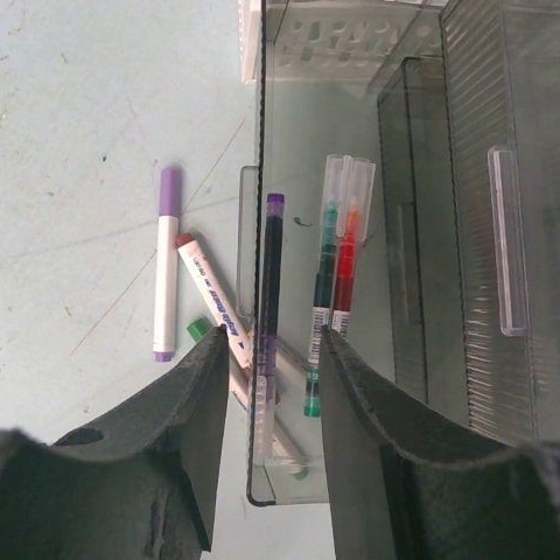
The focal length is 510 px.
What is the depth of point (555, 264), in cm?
28.0
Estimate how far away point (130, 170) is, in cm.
32.7
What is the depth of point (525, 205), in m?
0.186
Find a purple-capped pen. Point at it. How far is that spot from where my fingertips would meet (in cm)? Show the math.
Where the fingertips would meet: at (273, 337), depth ≈ 14.9 cm
Purple-capped pen: at (169, 207), depth ≈ 32.1 cm
Forward = object depth − fingertip depth = 32.1 − 14.9 = 17.2 cm
Right of the fingertips ≈ -6.8 cm
Down from the fingertips ≈ -6.4 cm
Distance = √(forward² + right² + down²) = √(17.2² + (-6.8)² + (-6.4)²) = 19.6 cm
